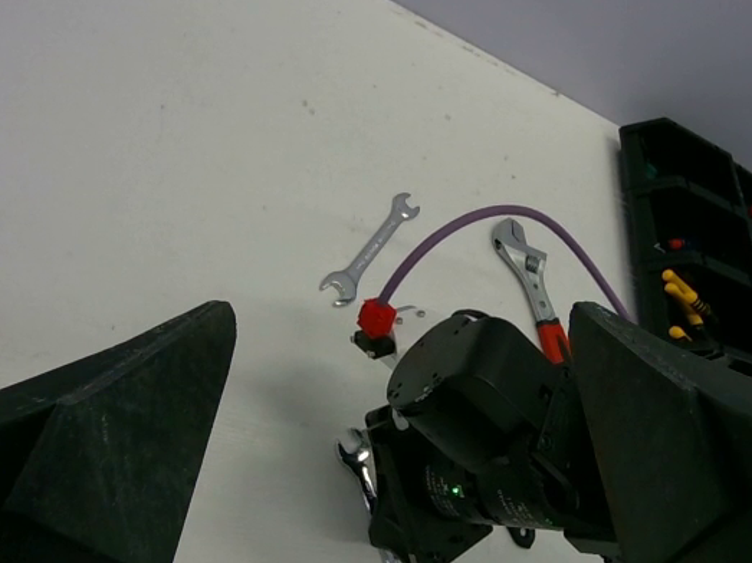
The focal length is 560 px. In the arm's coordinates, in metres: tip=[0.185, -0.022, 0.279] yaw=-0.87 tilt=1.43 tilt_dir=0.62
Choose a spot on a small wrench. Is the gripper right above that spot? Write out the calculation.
Small wrench: at (344, 280)
Going straight down, the gripper lands at: (198, 471)
Error right in the picture ~ 0.094 m
Error up in the picture ~ 0.168 m
Picture right, in the arm's axes = (cos(yaw), sin(yaw)) = (cos(-0.87), sin(-0.87)) = (0.645, -0.764)
Picture up, in the arm's axes = (-sin(yaw), cos(yaw)) = (0.764, 0.645)
Move = error right * picture right + error up * picture up = 0.094 * (0.645, -0.764) + 0.168 * (0.764, 0.645) = (0.189, 0.037) m
Target = tip + move = (0.185, -0.022) + (0.189, 0.037) = (0.374, 0.015) m
Length of the move = sqrt(0.189**2 + 0.037**2) = 0.193 m
Lined up (within 0.02 m)? 0.193 >= 0.02, so no
